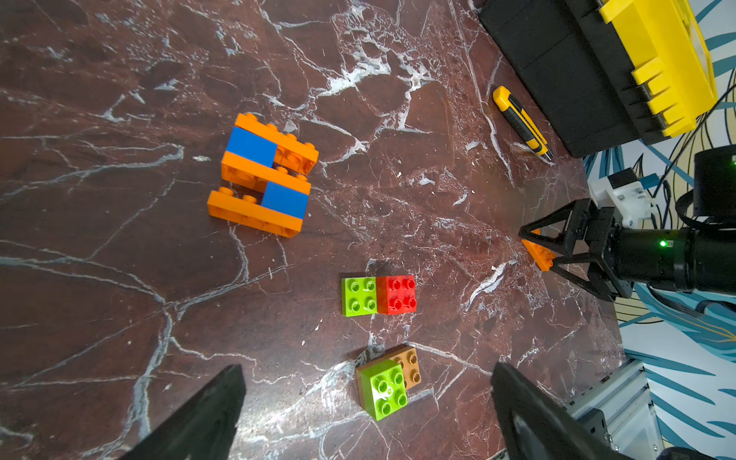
- Checking: how far is the loose orange brick near (540,255) from my camera right now?
- 39.0 cm.
- depth of the lime-green brick near (358,296)
- 23.5 cm.
- Quick check: width of the lime-green brick near (358,296)?
- 3.3 cm.
